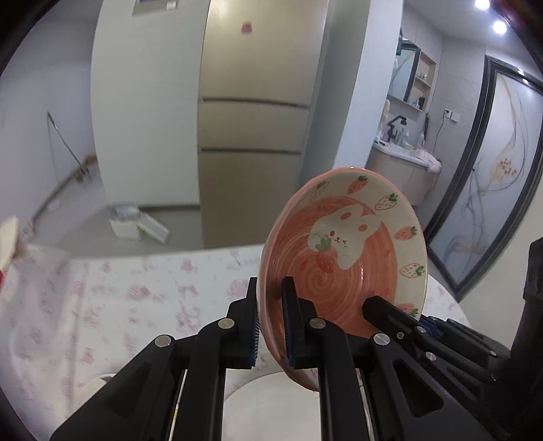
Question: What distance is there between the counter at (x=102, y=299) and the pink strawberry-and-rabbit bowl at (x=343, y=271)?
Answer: 41.2 cm

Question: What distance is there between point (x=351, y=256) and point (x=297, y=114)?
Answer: 90.0 cm

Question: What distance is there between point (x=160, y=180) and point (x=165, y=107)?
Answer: 57.8 cm

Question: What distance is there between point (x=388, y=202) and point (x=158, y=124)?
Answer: 150.4 cm

